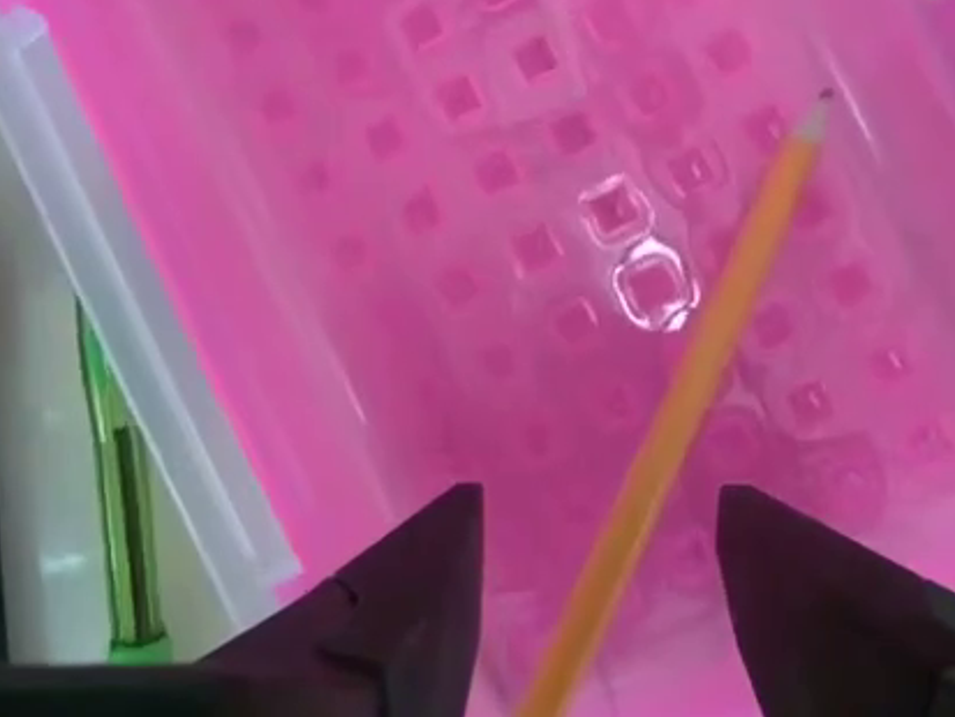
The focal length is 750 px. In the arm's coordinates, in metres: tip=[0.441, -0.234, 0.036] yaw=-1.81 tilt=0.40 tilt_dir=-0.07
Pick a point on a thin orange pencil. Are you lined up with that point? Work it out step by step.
Thin orange pencil: pixel (609, 567)
Where the gripper would land: (600, 484)
Offset right in the picture ≈ 0.001 m
Offset up in the picture ≈ -0.014 m
Picture right, in the arm's axes = (cos(yaw), sin(yaw)) = (cos(-1.81), sin(-1.81)) = (-0.237, -0.972)
Picture up, in the arm's axes = (-sin(yaw), cos(yaw)) = (0.972, -0.237)
Move = offset right * picture right + offset up * picture up = 0.001 * (-0.237, -0.972) + (-0.014) * (0.972, -0.237) = (-0.014, 0.002) m
Goal = tip + move = (0.441, -0.234) + (-0.014, 0.002) = (0.427, -0.232) m
Length of the move = sqrt((-0.014)^2 + 0.002^2) = 0.014 m
Lined up (within 0.02 m)? 0.014 < 0.02, so yes
